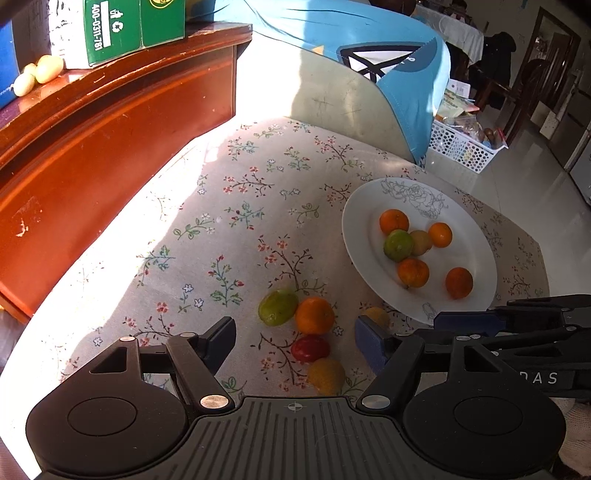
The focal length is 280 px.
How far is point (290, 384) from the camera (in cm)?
19.6
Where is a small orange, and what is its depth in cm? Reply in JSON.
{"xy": [314, 315], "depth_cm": 20.7}
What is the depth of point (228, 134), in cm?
37.3
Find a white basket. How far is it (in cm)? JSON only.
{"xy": [452, 144], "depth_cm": 103.4}
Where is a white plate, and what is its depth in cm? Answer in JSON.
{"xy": [423, 204], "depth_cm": 32.6}
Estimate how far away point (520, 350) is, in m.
0.09
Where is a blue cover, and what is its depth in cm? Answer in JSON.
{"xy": [349, 30], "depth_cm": 27.2}
